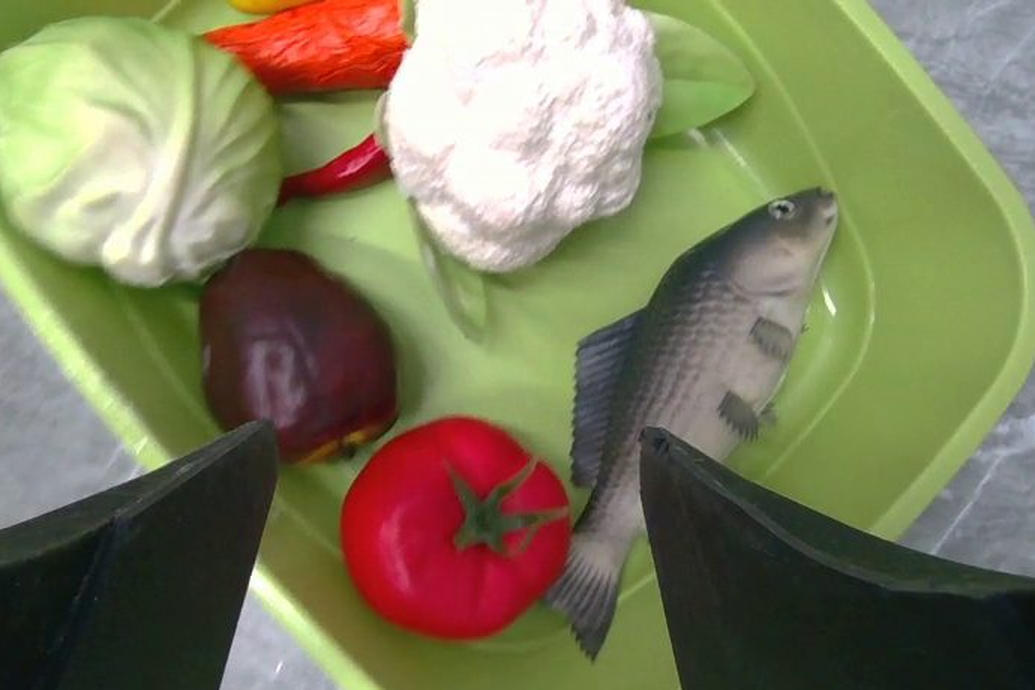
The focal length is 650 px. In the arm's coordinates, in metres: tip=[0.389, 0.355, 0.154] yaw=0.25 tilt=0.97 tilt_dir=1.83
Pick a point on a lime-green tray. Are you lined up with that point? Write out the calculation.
Lime-green tray: pixel (942, 197)
Going straight down, the gripper lands at: (467, 434)
Error right in the picture ≈ 0.172 m
Error up in the picture ≈ 0.085 m
Picture right, in the arm's axes = (cos(yaw), sin(yaw)) = (cos(0.25), sin(0.25)) = (0.969, 0.247)
Picture up, in the arm's axes = (-sin(yaw), cos(yaw)) = (-0.247, 0.969)
Move = error right * picture right + error up * picture up = 0.172 * (0.969, 0.247) + 0.085 * (-0.247, 0.969) = (0.146, 0.125) m
Goal = tip + move = (0.389, 0.355) + (0.146, 0.125) = (0.535, 0.480) m
Length of the move = sqrt(0.146^2 + 0.125^2) = 0.192 m
Lined up (within 0.02 m)? 0.192 >= 0.02, so no
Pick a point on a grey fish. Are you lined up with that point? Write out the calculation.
Grey fish: pixel (701, 368)
Going straight down, the gripper lands at: (467, 434)
Error right in the picture ≈ 0.089 m
Error up in the picture ≈ 0.025 m
Picture right, in the arm's axes = (cos(yaw), sin(yaw)) = (cos(0.25), sin(0.25)) = (0.969, 0.247)
Picture up, in the arm's axes = (-sin(yaw), cos(yaw)) = (-0.247, 0.969)
Move = error right * picture right + error up * picture up = 0.089 * (0.969, 0.247) + 0.025 * (-0.247, 0.969) = (0.080, 0.046) m
Goal = tip + move = (0.389, 0.355) + (0.080, 0.046) = (0.469, 0.401) m
Length of the move = sqrt(0.080^2 + 0.046^2) = 0.092 m
Lined up (within 0.02 m)? 0.092 >= 0.02, so no
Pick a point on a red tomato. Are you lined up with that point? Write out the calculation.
Red tomato: pixel (453, 525)
Going straight down, the gripper lands at: (467, 434)
Error right in the picture ≈ -0.005 m
Error up in the picture ≈ -0.030 m
Picture right, in the arm's axes = (cos(yaw), sin(yaw)) = (cos(0.25), sin(0.25)) = (0.969, 0.247)
Picture up, in the arm's axes = (-sin(yaw), cos(yaw)) = (-0.247, 0.969)
Move = error right * picture right + error up * picture up = -0.005 * (0.969, 0.247) + (-0.030) * (-0.247, 0.969) = (0.003, -0.030) m
Goal = tip + move = (0.389, 0.355) + (0.003, -0.030) = (0.392, 0.325) m
Length of the move = sqrt(0.003^2 + (-0.030)^2) = 0.030 m
Lined up (within 0.02 m)? 0.030 >= 0.02, so no
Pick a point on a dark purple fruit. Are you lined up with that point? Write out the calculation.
Dark purple fruit: pixel (287, 353)
Going straight down, the gripper lands at: (467, 434)
Error right in the picture ≈ -0.060 m
Error up in the picture ≈ 0.027 m
Picture right, in the arm's axes = (cos(yaw), sin(yaw)) = (cos(0.25), sin(0.25)) = (0.969, 0.247)
Picture up, in the arm's axes = (-sin(yaw), cos(yaw)) = (-0.247, 0.969)
Move = error right * picture right + error up * picture up = -0.060 * (0.969, 0.247) + 0.027 * (-0.247, 0.969) = (-0.065, 0.011) m
Goal = tip + move = (0.389, 0.355) + (-0.065, 0.011) = (0.324, 0.366) m
Length of the move = sqrt((-0.065)^2 + 0.011^2) = 0.066 m
Lined up (within 0.02 m)? 0.066 >= 0.02, so no
